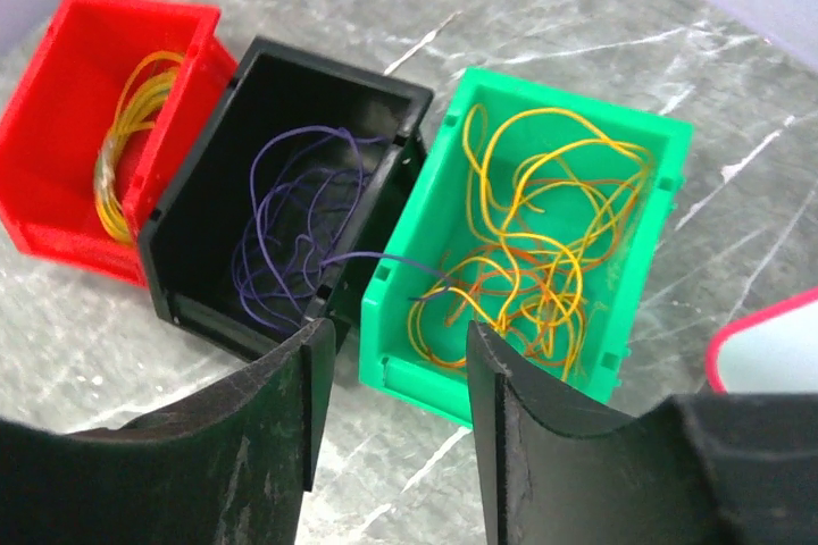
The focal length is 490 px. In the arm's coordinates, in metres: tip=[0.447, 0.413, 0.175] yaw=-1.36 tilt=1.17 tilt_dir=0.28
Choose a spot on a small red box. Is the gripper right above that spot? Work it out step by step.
Small red box: at (103, 33)
Going straight down, the gripper lands at: (441, 369)
Error right in the picture ~ -0.237 m
Error up in the picture ~ 0.235 m
Picture right, in the arm's axes = (cos(yaw), sin(yaw)) = (cos(-1.36), sin(-1.36)) = (0.209, -0.978)
Picture up, in the arm's axes = (-sin(yaw), cos(yaw)) = (0.978, 0.209)
Move = error right * picture right + error up * picture up = -0.237 * (0.209, -0.978) + 0.235 * (0.978, 0.209) = (0.180, 0.281) m
Goal = tip + move = (0.447, 0.413) + (0.180, 0.281) = (0.627, 0.694) m
Length of the move = sqrt(0.180**2 + 0.281**2) = 0.334 m
Lined up (within 0.02 m)? 0.334 >= 0.02, so no
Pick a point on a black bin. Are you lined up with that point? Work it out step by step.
Black bin: at (294, 90)
Going straight down, the gripper lands at: (441, 369)
Error right in the picture ~ -0.089 m
Error up in the picture ~ 0.171 m
Picture right, in the arm's axes = (cos(yaw), sin(yaw)) = (cos(-1.36), sin(-1.36)) = (0.209, -0.978)
Picture up, in the arm's axes = (-sin(yaw), cos(yaw)) = (0.978, 0.209)
Move = error right * picture right + error up * picture up = -0.089 * (0.209, -0.978) + 0.171 * (0.978, 0.209) = (0.149, 0.123) m
Goal = tip + move = (0.447, 0.413) + (0.149, 0.123) = (0.596, 0.536) m
Length of the move = sqrt(0.149**2 + 0.123**2) = 0.193 m
Lined up (within 0.02 m)? 0.193 >= 0.02, so no
